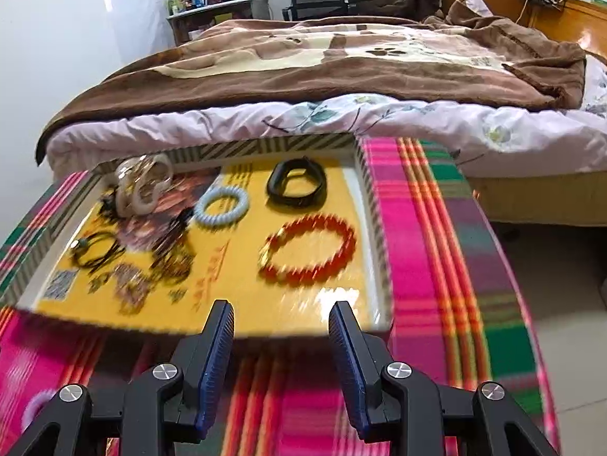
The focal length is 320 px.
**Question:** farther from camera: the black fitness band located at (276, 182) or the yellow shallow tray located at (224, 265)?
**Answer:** the black fitness band

